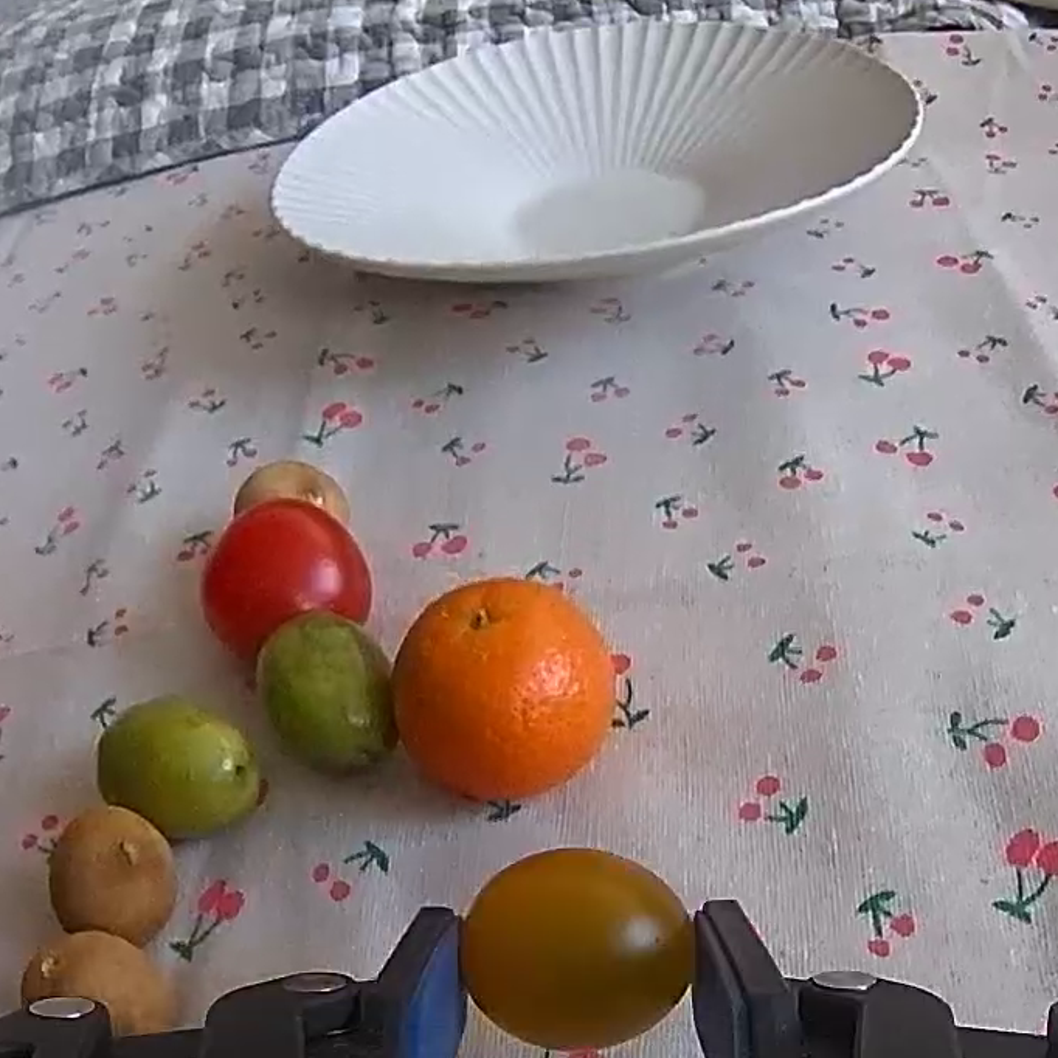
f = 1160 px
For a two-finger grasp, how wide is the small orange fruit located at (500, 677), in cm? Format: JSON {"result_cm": 4.0}
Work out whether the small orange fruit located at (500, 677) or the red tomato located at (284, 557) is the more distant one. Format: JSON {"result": "red tomato"}
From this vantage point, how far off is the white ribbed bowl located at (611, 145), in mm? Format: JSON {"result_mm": 404}
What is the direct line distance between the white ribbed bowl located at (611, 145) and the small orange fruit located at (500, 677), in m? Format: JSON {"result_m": 0.281}
